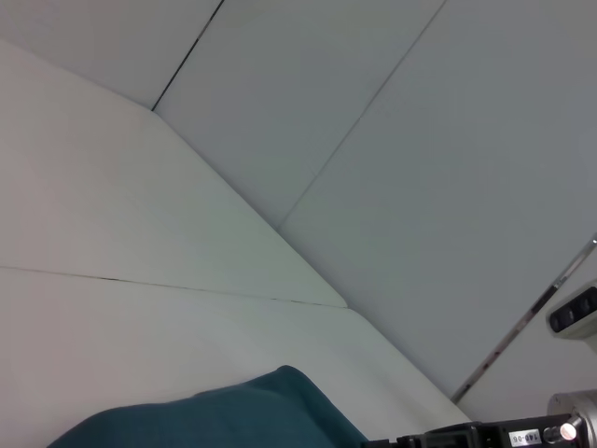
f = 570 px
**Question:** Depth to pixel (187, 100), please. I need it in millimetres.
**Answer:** about 1091 millimetres

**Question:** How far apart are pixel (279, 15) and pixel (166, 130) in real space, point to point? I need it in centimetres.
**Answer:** about 29 centimetres

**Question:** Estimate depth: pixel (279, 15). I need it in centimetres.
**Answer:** about 101 centimetres

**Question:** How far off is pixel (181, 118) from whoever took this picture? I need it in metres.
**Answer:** about 1.09 metres

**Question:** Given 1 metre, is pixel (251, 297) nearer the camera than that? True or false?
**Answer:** true

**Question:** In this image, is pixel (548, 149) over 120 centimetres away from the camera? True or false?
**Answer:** false

